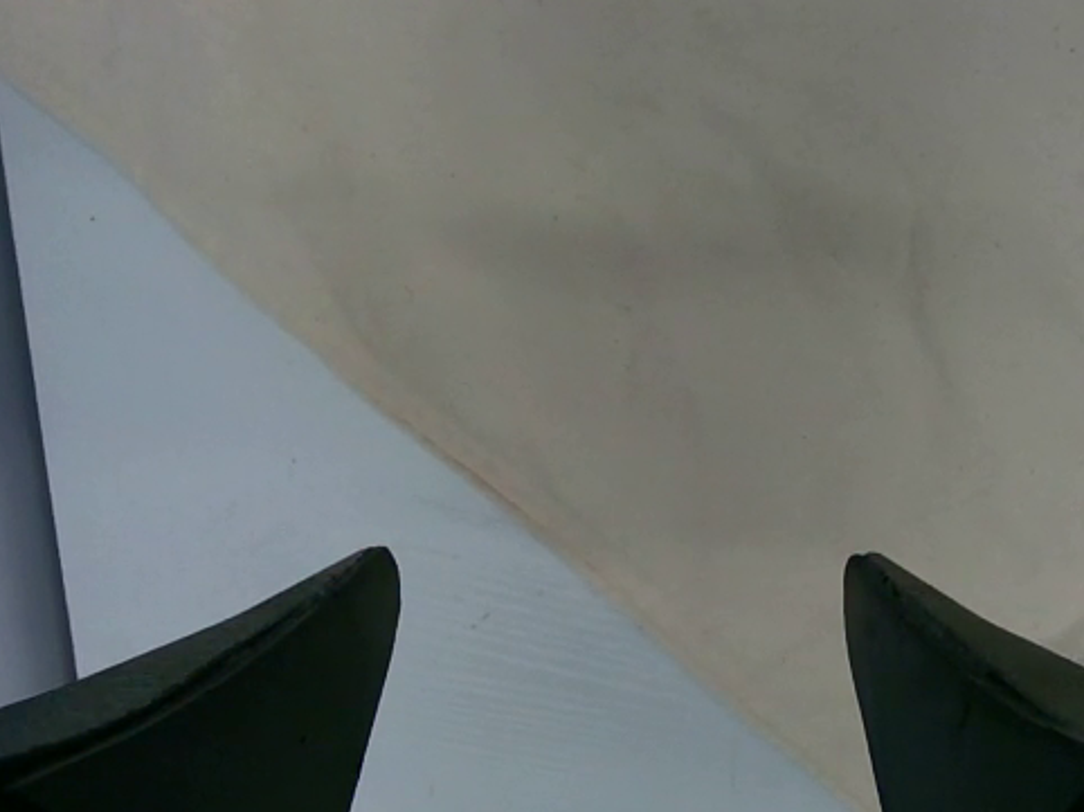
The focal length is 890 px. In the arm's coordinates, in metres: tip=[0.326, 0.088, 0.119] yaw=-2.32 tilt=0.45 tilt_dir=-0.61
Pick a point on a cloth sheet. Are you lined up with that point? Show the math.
Cloth sheet: pixel (779, 244)
Spot straight below the gripper: (663, 372)
Offset right in the picture: about 0.029 m
Offset up in the picture: about 0.035 m
Picture right, in the arm's axes = (cos(yaw), sin(yaw)) = (cos(-2.32), sin(-2.32)) = (-0.681, -0.732)
Picture up, in the arm's axes = (-sin(yaw), cos(yaw)) = (0.732, -0.681)
Move = offset right * picture right + offset up * picture up = 0.029 * (-0.681, -0.732) + 0.035 * (0.732, -0.681) = (0.006, -0.045) m
Goal = tip + move = (0.326, 0.088) + (0.006, -0.045) = (0.332, 0.043) m
Distance to move = sqrt(0.006^2 + (-0.045)^2) = 0.045 m
Lined up (within 0.02 m)? 0.045 >= 0.02, so no
